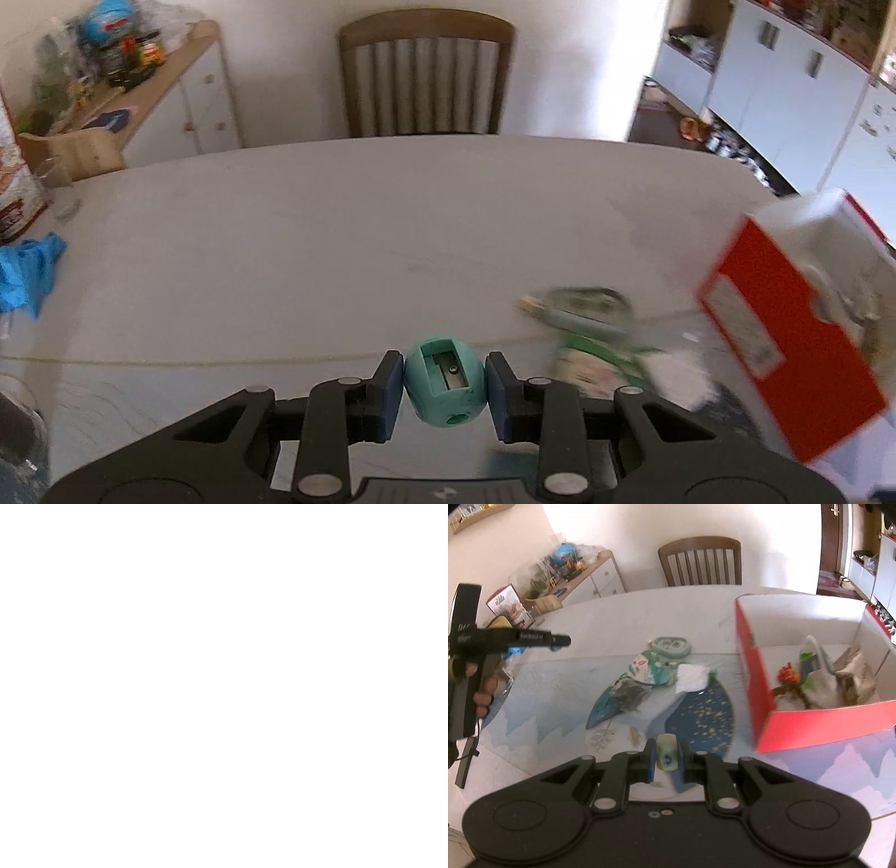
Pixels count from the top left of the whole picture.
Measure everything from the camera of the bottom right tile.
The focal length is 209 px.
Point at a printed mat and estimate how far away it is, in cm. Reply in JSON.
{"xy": [560, 689], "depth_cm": 42.3}
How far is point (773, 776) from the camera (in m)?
0.073
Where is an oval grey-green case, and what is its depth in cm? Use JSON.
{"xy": [671, 645], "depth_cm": 39.5}
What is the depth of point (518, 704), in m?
0.438
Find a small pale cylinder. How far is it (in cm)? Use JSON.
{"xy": [666, 755], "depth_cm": 13.2}
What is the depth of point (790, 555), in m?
0.846
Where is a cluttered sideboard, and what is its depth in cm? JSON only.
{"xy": [588, 577], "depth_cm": 90.1}
